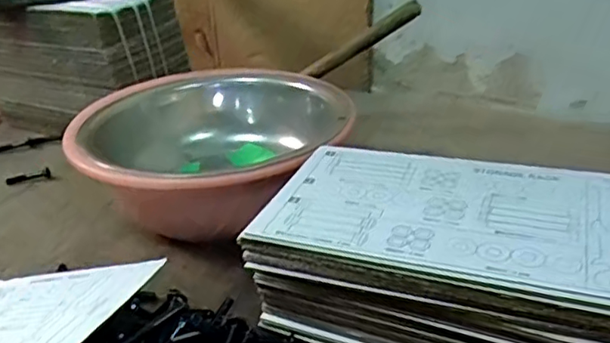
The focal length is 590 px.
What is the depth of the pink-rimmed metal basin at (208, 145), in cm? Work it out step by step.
Opposite edges: (62, 138), (345, 138)
True span: about 38.3 cm
Apparent span = 345 - 62 = 283 px
Distance from the camera = focal length * true span / apparent span = 590 * 38.3 / 283 = 79.8 cm
